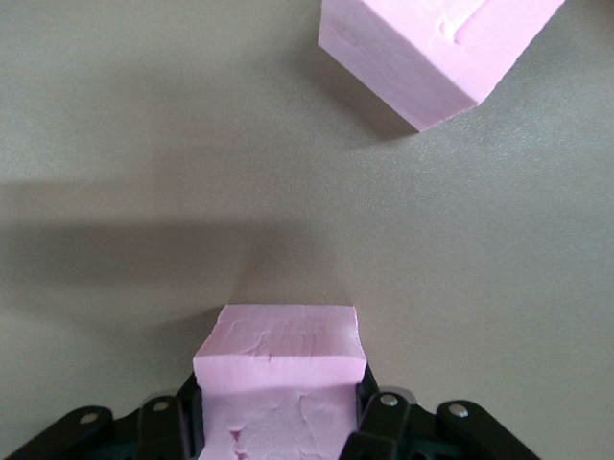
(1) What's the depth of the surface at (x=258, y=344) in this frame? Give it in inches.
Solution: 5.2 inches
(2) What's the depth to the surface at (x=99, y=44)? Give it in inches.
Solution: 6.6 inches
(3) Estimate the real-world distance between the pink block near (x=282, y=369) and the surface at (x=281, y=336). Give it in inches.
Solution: 0.7 inches
